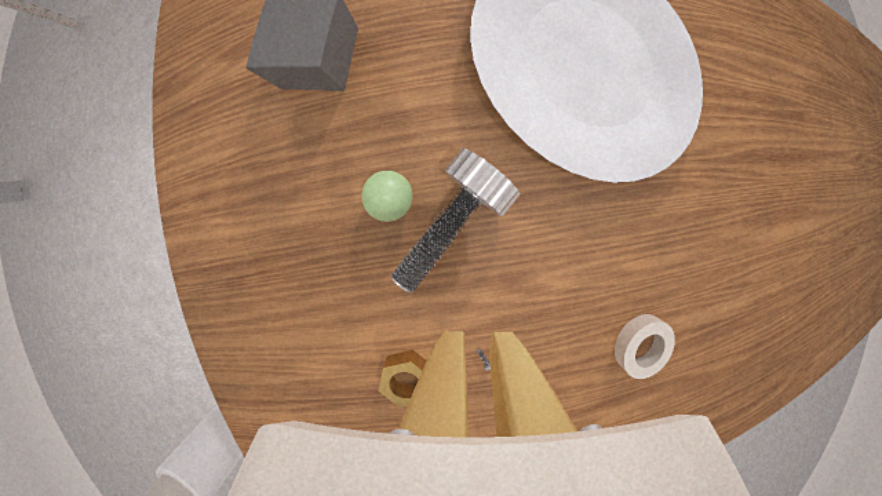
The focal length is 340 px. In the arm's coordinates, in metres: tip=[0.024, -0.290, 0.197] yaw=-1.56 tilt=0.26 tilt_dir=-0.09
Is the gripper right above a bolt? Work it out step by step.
Bolt: pixel (460, 208)
Going straight down, the gripper lands at: (457, 258)
Offset right in the picture ≈ 0.000 m
Offset up in the picture ≈ 0.038 m
Picture right, in the arm's axes = (cos(yaw), sin(yaw)) = (cos(-1.56), sin(-1.56)) = (0.011, -1.000)
Picture up, in the arm's axes = (-sin(yaw), cos(yaw)) = (1.000, 0.011)
Move = offset right * picture right + offset up * picture up = 0.000 * (0.011, -1.000) + 0.038 * (1.000, 0.011) = (0.038, 0.000) m
Goal = tip + move = (0.024, -0.290) + (0.038, 0.000) = (0.062, -0.290) m
Distance to move = sqrt(0.038^2 + 0.000^2) = 0.038 m
Lined up (within 0.02 m)? 0.038 >= 0.02, so no
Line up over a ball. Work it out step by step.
Ball: pixel (386, 196)
Going straight down, the gripper lands at: (457, 258)
Offset right in the picture ≈ -0.047 m
Offset up in the picture ≈ 0.045 m
Picture right, in the arm's axes = (cos(yaw), sin(yaw)) = (cos(-1.56), sin(-1.56)) = (0.011, -1.000)
Picture up, in the arm's axes = (-sin(yaw), cos(yaw)) = (1.000, 0.011)
Move = offset right * picture right + offset up * picture up = -0.047 * (0.011, -1.000) + 0.045 * (1.000, 0.011) = (0.044, 0.047) m
Goal = tip + move = (0.024, -0.290) + (0.044, 0.047) = (0.068, -0.243) m
Distance to move = sqrt(0.044^2 + 0.047^2) = 0.064 m
Already lined up (within 0.02 m)? 0.064 >= 0.02, so no
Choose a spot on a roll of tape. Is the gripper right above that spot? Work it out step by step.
Roll of tape: pixel (655, 352)
Going straight down, the gripper lands at: (457, 258)
Offset right in the picture ≈ 0.183 m
Offset up in the picture ≈ -0.082 m
Picture right, in the arm's axes = (cos(yaw), sin(yaw)) = (cos(-1.56), sin(-1.56)) = (0.011, -1.000)
Picture up, in the arm's axes = (-sin(yaw), cos(yaw)) = (1.000, 0.011)
Move = offset right * picture right + offset up * picture up = 0.183 * (0.011, -1.000) + (-0.082) * (1.000, 0.011) = (-0.080, -0.184) m
Goal = tip + move = (0.024, -0.290) + (-0.080, -0.184) = (-0.056, -0.474) m
Distance to move = sqrt((-0.080)^2 + (-0.184)^2) = 0.201 m
Lined up (within 0.02 m)? 0.201 >= 0.02, so no
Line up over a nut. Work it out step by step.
Nut: pixel (396, 365)
Going straight down, the gripper lands at: (457, 258)
Offset right in the picture ≈ -0.044 m
Offset up in the picture ≈ -0.079 m
Picture right, in the arm's axes = (cos(yaw), sin(yaw)) = (cos(-1.56), sin(-1.56)) = (0.011, -1.000)
Picture up, in the arm's axes = (-sin(yaw), cos(yaw)) = (1.000, 0.011)
Move = offset right * picture right + offset up * picture up = -0.044 * (0.011, -1.000) + (-0.079) * (1.000, 0.011) = (-0.079, 0.043) m
Goal = tip + move = (0.024, -0.290) + (-0.079, 0.043) = (-0.055, -0.247) m
Distance to move = sqrt((-0.079)^2 + 0.043^2) = 0.090 m
Already lined up (within 0.02 m)? 0.090 >= 0.02, so no
